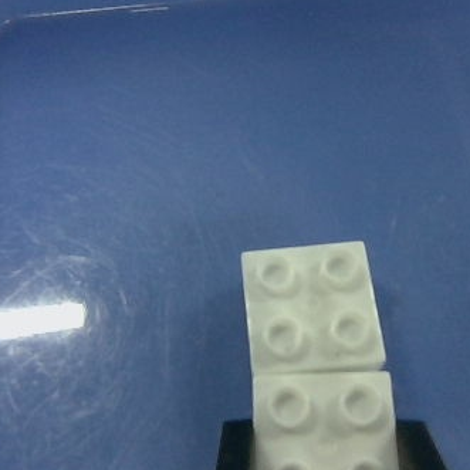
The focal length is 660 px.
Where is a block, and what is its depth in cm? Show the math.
Pixel: (308, 294)
Edge pixels: (247, 316), (374, 304)
Span in the image = √((374 - 247)² + (316 - 304)²) = 128 px
Physical span ≈ 3.1 cm
Depth = focal length × physical span / span in the image = 660 × 3.1 / 128 = 16.0 cm
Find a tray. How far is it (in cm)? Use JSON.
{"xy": [122, 90], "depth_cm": 21.3}
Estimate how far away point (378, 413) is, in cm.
14.2
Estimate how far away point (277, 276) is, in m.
0.162
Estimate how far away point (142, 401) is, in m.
0.167
